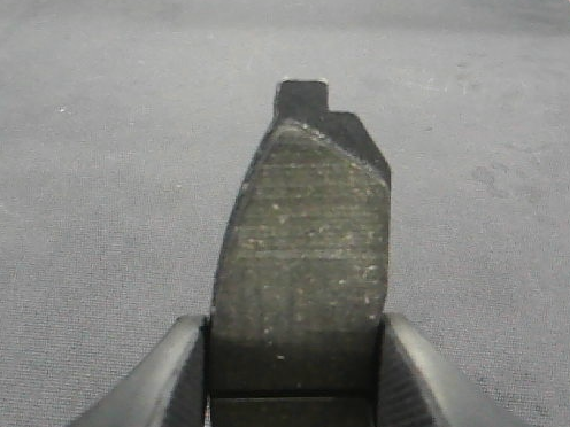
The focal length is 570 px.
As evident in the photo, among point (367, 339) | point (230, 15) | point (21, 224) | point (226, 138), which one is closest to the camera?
point (367, 339)

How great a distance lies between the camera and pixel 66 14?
749 mm

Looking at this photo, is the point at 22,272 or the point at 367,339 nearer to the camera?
the point at 367,339

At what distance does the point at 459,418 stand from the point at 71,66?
65.6 cm

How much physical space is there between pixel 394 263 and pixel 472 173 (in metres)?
0.17

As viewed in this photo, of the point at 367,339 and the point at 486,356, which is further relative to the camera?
the point at 486,356

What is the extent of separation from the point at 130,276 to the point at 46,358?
71 millimetres

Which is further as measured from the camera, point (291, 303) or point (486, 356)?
point (486, 356)

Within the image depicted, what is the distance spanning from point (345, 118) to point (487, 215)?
1.193 ft

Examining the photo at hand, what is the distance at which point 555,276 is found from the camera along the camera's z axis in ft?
1.35

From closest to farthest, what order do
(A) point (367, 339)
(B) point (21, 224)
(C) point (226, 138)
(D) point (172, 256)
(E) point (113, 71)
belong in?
(A) point (367, 339) → (D) point (172, 256) → (B) point (21, 224) → (C) point (226, 138) → (E) point (113, 71)

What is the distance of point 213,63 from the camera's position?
1.527ft

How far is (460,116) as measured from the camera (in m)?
0.57

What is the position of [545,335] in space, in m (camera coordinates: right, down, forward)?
(0.171, 0.081, 0.373)

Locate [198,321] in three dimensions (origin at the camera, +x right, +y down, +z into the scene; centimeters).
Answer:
(-1.7, 2.1, 11.1)

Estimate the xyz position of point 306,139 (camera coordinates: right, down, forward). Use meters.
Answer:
(0.004, -0.015, 0.115)

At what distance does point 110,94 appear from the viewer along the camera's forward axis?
23.69 inches

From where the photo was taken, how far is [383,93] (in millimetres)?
610

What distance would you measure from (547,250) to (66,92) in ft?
1.60

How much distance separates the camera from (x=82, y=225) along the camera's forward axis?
0.45 metres

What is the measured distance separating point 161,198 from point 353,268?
0.35 meters

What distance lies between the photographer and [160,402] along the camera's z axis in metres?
0.09

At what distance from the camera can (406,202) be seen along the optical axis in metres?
0.47
